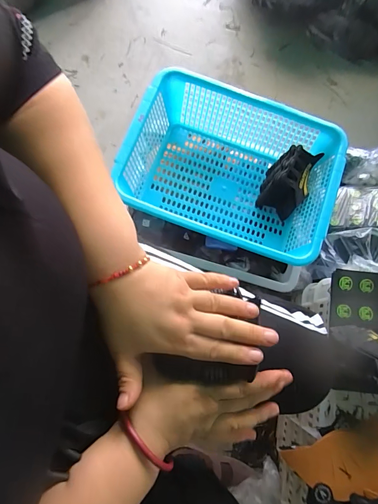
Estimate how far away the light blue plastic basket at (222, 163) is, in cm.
65.1
